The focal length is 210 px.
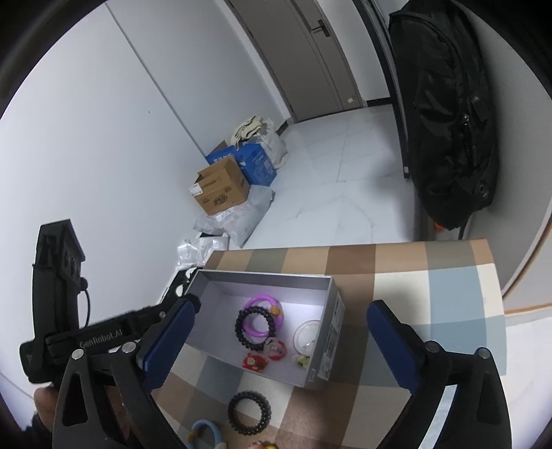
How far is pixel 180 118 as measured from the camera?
1053 millimetres

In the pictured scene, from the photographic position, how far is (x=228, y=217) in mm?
1083

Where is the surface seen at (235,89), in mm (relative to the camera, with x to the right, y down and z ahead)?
(-403, -1310, 1489)

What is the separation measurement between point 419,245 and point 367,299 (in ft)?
0.307

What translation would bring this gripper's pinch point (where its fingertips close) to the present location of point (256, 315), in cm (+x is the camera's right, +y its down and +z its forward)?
(-3.2, 5.6, 12.0)

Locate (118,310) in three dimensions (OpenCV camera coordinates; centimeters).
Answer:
(-77.1, 33.2, 74.3)

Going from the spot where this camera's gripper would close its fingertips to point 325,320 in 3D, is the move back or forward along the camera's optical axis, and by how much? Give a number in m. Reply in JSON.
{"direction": "forward", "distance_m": 0.028}

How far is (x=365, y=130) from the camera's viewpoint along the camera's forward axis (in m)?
1.439

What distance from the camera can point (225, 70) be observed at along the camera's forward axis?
1349mm

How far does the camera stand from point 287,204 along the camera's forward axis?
3.814ft

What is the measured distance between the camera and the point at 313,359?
137 mm

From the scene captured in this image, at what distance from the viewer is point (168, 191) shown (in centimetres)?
102.3

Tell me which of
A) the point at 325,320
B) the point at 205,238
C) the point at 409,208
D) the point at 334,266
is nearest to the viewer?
the point at 325,320

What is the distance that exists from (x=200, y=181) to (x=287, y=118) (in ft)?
5.587

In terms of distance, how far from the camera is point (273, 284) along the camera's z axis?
0.223 metres

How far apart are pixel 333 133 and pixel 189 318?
1.847 metres

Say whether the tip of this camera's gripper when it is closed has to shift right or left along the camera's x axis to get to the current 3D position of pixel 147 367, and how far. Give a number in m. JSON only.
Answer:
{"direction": "left", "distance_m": 0.050}

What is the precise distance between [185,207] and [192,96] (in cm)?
78.9

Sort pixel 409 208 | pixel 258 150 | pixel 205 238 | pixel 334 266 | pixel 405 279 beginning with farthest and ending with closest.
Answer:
1. pixel 258 150
2. pixel 205 238
3. pixel 409 208
4. pixel 334 266
5. pixel 405 279

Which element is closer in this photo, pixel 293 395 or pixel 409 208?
pixel 293 395

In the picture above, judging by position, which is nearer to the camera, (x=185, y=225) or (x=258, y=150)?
(x=185, y=225)

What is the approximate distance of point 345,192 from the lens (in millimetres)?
1025

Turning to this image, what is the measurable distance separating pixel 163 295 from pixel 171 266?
6.33 inches

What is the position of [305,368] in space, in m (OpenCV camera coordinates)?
(0.023, 0.128, 0.184)

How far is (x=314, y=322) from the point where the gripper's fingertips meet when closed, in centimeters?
10.6

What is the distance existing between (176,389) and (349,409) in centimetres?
22.5

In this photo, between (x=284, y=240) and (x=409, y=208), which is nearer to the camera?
(x=409, y=208)
